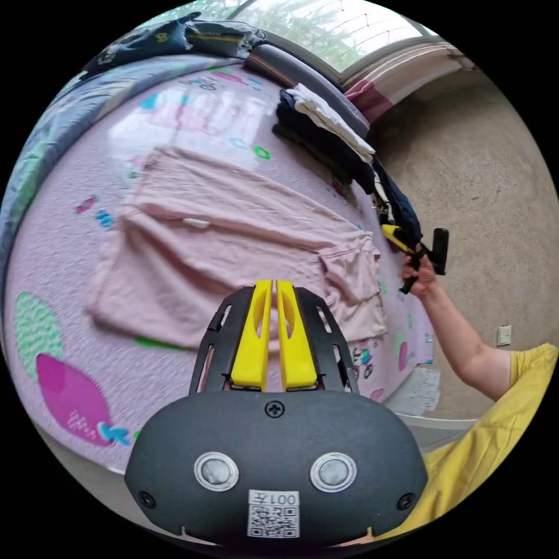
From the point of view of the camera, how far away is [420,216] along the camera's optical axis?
2.440ft

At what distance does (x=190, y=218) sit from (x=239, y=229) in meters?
0.07

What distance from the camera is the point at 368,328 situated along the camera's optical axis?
36.2 cm

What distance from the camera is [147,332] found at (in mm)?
136

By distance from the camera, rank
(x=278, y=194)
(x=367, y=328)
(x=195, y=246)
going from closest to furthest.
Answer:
1. (x=195, y=246)
2. (x=278, y=194)
3. (x=367, y=328)

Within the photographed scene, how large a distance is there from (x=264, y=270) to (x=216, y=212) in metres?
0.11

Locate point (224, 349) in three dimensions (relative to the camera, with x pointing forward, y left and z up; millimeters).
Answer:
(72, 27, -31)

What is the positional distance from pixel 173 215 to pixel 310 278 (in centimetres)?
23.1

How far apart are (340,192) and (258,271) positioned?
41.5 cm

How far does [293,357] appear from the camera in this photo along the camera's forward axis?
71 mm

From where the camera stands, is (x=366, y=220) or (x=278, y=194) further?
(x=366, y=220)

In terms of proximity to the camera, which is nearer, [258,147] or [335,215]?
[258,147]

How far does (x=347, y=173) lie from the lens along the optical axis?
1.447ft

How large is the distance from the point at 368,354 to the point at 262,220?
0.39 metres

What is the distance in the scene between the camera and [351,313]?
13.10 inches

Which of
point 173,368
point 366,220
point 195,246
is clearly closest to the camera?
point 173,368

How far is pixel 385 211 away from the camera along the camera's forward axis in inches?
22.30

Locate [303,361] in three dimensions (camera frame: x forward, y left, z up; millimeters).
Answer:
(69, -10, -35)

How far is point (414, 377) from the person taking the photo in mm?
703

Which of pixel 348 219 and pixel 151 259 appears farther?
pixel 348 219

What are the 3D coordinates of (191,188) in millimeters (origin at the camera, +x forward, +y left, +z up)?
(191, 130, 138)

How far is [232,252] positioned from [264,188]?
14.3cm

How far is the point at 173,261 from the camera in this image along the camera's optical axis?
16.7 cm
